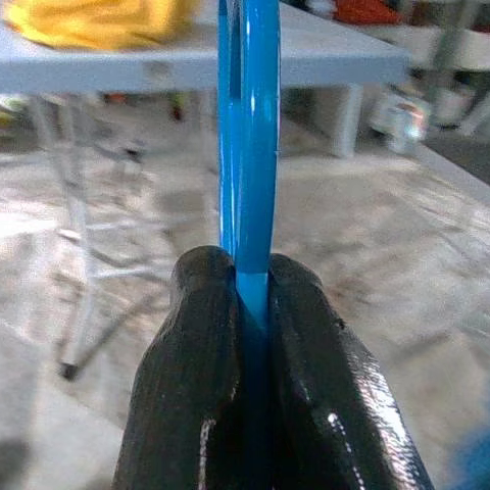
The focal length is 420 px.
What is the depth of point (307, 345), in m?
0.064
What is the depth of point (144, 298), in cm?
117.9
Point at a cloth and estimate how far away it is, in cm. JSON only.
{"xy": [95, 25], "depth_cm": 50.6}
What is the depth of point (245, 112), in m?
0.075
